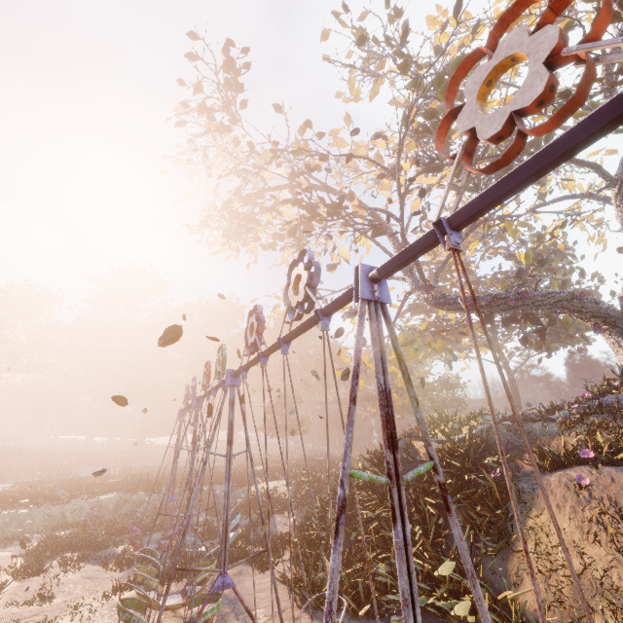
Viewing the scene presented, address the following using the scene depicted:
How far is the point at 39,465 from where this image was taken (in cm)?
4156

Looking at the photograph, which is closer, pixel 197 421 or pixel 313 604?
pixel 313 604

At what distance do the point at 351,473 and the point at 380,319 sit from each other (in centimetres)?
148

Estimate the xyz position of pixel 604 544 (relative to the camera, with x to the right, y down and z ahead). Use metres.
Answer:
(6.47, 5.14, 6.87)

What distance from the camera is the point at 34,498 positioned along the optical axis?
66.0 ft

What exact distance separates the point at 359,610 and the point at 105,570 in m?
10.7

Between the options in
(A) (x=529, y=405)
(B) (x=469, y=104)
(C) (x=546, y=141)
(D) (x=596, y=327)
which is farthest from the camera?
(C) (x=546, y=141)

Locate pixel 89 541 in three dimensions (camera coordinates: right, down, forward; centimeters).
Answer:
(-1038, 1074, 1453)

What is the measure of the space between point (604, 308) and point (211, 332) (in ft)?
235

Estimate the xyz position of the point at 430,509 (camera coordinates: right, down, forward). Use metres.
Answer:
(3.62, 6.02, 9.47)

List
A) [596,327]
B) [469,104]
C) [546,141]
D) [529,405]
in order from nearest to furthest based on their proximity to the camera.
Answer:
[469,104]
[529,405]
[596,327]
[546,141]

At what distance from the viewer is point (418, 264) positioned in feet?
53.1

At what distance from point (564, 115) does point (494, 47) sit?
1037mm

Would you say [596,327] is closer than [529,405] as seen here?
No

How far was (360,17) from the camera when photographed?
1593cm

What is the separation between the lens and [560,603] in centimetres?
646

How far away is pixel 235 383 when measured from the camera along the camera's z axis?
8258mm

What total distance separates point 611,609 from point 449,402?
4262cm

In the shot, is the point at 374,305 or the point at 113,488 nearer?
the point at 374,305

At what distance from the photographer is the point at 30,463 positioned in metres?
40.6

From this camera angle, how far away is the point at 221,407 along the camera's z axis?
7.91 metres

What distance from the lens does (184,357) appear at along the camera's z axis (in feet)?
199

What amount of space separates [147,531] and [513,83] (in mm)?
33113
